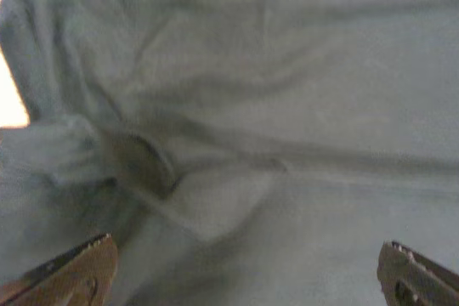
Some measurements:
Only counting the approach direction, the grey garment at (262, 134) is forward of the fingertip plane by 5 in.
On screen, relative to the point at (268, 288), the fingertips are higher.
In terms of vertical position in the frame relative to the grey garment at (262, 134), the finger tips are further down.
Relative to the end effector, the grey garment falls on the right.
